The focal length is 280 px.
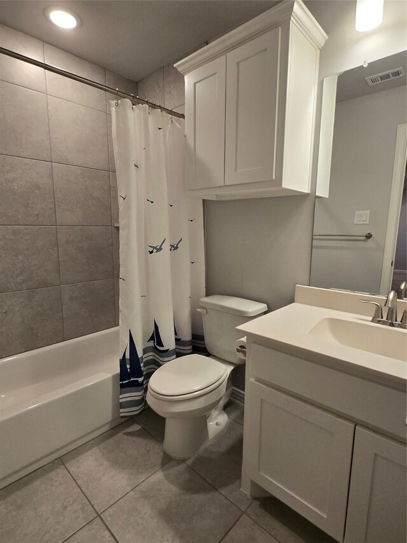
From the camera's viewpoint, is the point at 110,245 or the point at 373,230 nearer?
the point at 373,230

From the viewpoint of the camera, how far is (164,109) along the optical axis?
170 cm

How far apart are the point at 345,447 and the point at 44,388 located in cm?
186

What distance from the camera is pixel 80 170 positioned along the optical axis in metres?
2.10

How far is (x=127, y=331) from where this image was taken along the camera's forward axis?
1641 mm

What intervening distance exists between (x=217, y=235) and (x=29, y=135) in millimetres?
1424

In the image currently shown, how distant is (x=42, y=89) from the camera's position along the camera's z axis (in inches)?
73.5

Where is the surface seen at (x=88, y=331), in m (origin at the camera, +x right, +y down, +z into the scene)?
(-0.94, 0.49, 2.25)

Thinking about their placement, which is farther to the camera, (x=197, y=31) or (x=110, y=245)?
(x=110, y=245)

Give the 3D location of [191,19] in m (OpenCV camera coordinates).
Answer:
(-0.07, -1.48, 1.62)

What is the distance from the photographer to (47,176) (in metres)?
1.94

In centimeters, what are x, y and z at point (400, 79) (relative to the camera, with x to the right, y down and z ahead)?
(85, -82, 118)

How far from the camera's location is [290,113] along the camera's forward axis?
4.14 ft

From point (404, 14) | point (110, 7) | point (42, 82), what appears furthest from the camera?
point (42, 82)

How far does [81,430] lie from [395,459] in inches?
58.8

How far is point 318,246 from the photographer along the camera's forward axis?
4.85 feet

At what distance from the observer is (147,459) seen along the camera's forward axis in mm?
1486

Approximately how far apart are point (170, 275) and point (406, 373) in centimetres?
131

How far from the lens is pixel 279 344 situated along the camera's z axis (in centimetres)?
101

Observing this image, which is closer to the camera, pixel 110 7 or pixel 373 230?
pixel 373 230

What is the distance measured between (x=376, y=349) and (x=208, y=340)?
3.16 ft

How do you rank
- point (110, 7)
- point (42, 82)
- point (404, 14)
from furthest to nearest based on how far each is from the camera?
point (42, 82) → point (110, 7) → point (404, 14)

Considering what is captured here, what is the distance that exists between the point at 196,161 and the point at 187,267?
0.69m
